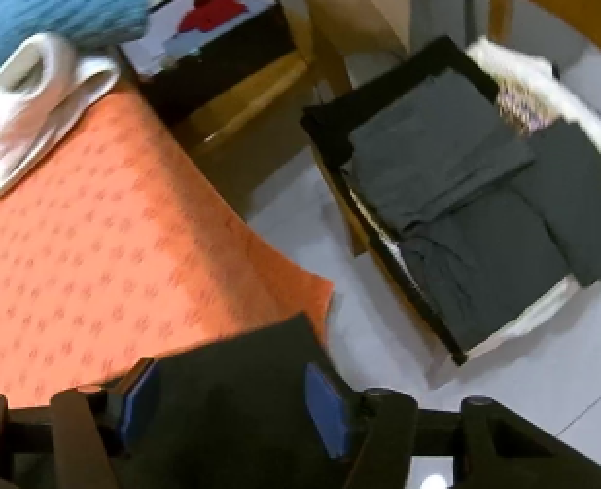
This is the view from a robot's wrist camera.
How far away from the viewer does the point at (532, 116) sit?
roughly 63.8 centimeters

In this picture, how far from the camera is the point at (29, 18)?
roughly 29.4 centimeters

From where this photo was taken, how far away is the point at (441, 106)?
roughly 60.4 centimeters

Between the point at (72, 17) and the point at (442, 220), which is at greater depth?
the point at (442, 220)

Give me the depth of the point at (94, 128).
roughly 34.5 centimeters

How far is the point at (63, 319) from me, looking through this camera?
roughly 26.8 centimeters

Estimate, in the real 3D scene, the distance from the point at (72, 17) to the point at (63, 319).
roughly 23.9 centimeters

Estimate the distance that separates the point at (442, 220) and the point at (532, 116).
roughly 26.8 centimeters

